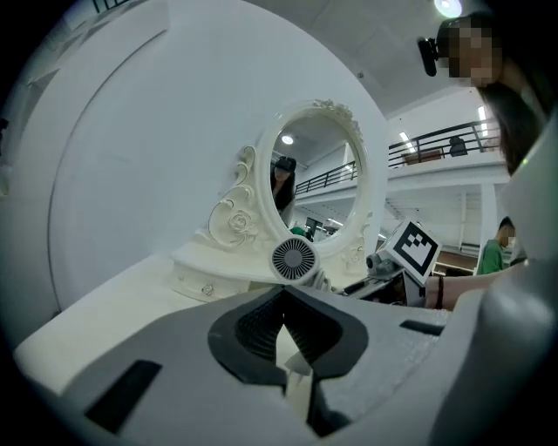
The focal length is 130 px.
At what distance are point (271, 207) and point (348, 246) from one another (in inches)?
14.62

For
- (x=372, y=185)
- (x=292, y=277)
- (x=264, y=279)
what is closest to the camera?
(x=292, y=277)

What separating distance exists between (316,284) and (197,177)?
0.397 metres

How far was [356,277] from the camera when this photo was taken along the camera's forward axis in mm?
548

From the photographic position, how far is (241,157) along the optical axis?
36.6cm

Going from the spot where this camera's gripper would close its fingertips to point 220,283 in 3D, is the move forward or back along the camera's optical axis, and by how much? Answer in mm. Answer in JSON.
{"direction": "forward", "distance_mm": 136}

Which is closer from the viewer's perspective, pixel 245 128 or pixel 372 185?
pixel 245 128

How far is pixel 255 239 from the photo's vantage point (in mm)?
392

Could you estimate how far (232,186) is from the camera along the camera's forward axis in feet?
1.185

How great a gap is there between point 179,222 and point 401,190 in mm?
3223

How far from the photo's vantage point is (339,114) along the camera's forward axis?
1.560 ft

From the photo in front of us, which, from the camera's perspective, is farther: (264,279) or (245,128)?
(245,128)

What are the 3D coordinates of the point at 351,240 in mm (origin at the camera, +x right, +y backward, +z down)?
(306, -522, 79)

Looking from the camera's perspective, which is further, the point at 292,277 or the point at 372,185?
the point at 372,185

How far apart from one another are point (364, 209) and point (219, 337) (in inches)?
26.50

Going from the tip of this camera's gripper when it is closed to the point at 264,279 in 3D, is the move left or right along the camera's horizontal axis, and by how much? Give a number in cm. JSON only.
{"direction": "left", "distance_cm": 4.3}

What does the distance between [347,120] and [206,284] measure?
812 millimetres

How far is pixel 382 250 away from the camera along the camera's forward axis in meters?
0.152

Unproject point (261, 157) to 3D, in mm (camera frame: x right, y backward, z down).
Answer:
(-58, -372, -199)

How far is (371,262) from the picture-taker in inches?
7.19

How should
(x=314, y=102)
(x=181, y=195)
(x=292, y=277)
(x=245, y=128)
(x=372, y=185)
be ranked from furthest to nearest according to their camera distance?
(x=372, y=185)
(x=314, y=102)
(x=245, y=128)
(x=181, y=195)
(x=292, y=277)

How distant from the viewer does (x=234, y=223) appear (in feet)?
1.145

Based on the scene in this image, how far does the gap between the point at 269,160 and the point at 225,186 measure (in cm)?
15.8

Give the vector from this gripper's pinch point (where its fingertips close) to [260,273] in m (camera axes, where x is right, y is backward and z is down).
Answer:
(-0.056, -0.190, 0.067)

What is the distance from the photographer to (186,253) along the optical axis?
0.242m

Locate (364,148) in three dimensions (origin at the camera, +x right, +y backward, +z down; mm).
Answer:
(417, -534, -367)

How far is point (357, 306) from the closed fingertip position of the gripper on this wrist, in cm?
5.9
